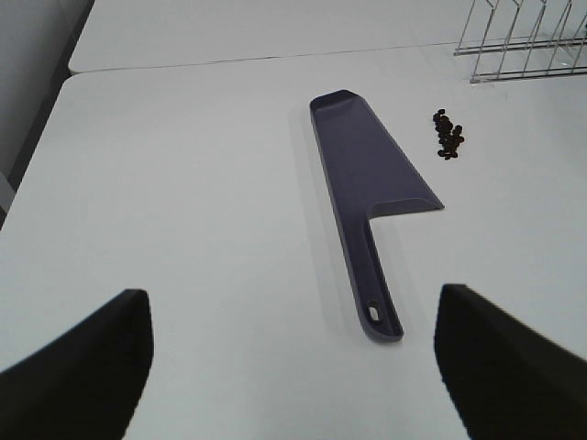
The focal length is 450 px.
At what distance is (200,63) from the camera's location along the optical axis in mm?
682

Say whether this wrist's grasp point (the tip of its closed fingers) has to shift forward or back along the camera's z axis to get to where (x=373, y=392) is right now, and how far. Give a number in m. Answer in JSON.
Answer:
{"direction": "forward", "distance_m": 0.230}

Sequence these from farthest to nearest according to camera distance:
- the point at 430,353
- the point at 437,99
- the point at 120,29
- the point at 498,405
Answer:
the point at 120,29
the point at 437,99
the point at 430,353
the point at 498,405

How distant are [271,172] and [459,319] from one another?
1.393ft

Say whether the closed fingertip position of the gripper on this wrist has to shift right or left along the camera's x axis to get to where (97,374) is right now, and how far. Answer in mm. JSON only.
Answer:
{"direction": "left", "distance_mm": 38}

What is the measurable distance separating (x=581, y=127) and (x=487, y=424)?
571 mm

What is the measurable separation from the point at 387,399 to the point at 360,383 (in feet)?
0.073

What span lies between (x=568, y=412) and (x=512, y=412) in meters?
0.019

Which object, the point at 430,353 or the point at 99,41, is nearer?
the point at 430,353

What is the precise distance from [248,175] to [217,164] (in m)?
0.042

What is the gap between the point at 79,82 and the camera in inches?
25.96

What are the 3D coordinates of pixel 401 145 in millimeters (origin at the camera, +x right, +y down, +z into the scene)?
(132, -66, 546)

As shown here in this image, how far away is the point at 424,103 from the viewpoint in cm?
59.9

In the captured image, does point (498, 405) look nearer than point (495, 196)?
Yes

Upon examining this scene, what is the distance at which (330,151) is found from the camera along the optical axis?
53.9cm

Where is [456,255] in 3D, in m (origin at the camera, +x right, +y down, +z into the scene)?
(0.158, 0.053, 0.438)

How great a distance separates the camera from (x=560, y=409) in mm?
71

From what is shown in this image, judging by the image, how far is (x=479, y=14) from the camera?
2.459 ft

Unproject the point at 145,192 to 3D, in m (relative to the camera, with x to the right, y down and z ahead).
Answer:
(-0.163, -0.008, 0.507)

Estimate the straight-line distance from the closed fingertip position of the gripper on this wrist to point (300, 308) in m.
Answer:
0.291

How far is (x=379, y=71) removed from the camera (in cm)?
65.2

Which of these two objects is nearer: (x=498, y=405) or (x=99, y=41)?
(x=498, y=405)

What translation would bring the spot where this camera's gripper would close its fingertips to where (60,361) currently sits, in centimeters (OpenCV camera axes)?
(-4.1, -0.3, -3.9)

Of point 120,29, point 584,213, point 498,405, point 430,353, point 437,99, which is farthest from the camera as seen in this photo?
point 120,29

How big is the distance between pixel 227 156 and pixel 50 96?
0.428 metres

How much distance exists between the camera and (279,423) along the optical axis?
33.9cm

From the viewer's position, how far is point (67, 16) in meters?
0.879
